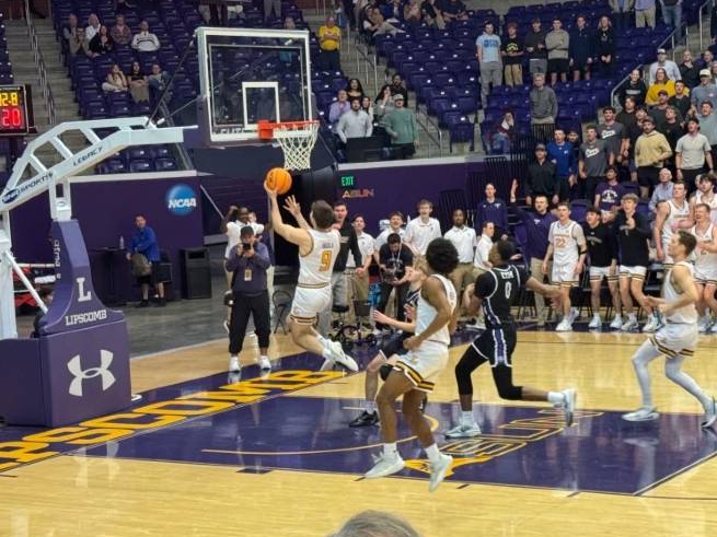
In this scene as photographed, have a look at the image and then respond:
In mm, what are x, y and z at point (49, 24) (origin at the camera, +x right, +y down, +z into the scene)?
(-7030, -5559, 30961)

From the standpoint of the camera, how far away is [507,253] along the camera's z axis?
11.3 metres

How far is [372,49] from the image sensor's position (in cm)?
2913

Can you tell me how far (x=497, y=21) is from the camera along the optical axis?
1149 inches

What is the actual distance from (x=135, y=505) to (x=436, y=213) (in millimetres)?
14907

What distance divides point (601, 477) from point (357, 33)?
20.8 m

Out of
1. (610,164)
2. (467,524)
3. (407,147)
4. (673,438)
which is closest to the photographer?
(467,524)

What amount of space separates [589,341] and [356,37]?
1404 centimetres

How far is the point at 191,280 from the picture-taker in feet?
79.2

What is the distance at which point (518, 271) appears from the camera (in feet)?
39.1

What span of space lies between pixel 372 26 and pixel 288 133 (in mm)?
15366

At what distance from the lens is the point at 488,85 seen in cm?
2678

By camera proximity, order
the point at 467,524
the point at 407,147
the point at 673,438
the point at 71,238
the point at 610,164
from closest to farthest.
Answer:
the point at 467,524 → the point at 673,438 → the point at 71,238 → the point at 610,164 → the point at 407,147

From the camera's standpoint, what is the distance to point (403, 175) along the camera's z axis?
25.2 meters

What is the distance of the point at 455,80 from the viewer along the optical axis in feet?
90.4

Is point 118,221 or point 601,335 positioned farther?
point 118,221

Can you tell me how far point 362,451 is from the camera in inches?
459

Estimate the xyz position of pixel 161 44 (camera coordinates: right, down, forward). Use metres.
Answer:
(-4.17, -4.75, 28.77)

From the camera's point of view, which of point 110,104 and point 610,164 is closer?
point 610,164

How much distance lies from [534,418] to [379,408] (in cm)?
302

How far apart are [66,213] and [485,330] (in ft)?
16.2

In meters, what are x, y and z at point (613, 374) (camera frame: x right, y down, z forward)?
(2.79, 1.16, 14.96)

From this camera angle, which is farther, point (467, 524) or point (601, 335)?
point (601, 335)
